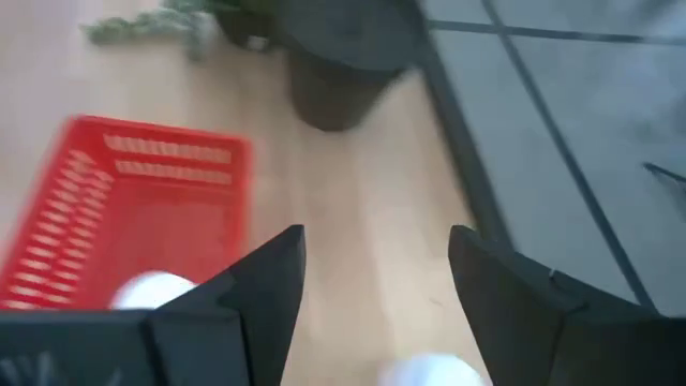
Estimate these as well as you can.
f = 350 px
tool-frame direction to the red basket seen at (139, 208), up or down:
down
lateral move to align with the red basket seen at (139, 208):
left 15.7 centimeters
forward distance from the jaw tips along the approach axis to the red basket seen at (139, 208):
13.4 centimeters
